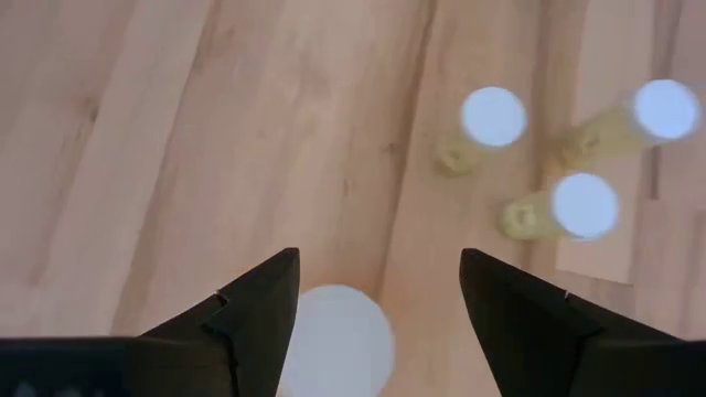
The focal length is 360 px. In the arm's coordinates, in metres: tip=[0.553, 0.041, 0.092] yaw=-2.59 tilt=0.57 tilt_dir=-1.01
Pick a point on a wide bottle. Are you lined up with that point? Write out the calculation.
Wide bottle: at (335, 342)
Where the gripper would land: (372, 268)
Error right in the picture ≈ -0.017 m
Error up in the picture ≈ -0.028 m
Picture right, in the arm's axes = (cos(yaw), sin(yaw)) = (cos(-2.59), sin(-2.59)) = (-0.852, -0.524)
Picture up, in the arm's axes = (-sin(yaw), cos(yaw)) = (0.524, -0.852)
Move = error right * picture right + error up * picture up = -0.017 * (-0.852, -0.524) + (-0.028) * (0.524, -0.852) = (0.000, 0.033) m
New position = tip + move = (0.553, 0.041) + (0.000, 0.033) = (0.553, 0.074) m
Distance to move = sqrt(0.000^2 + 0.033^2) = 0.033 m
Lined up (within 0.02 m)? 0.033 >= 0.02, so no
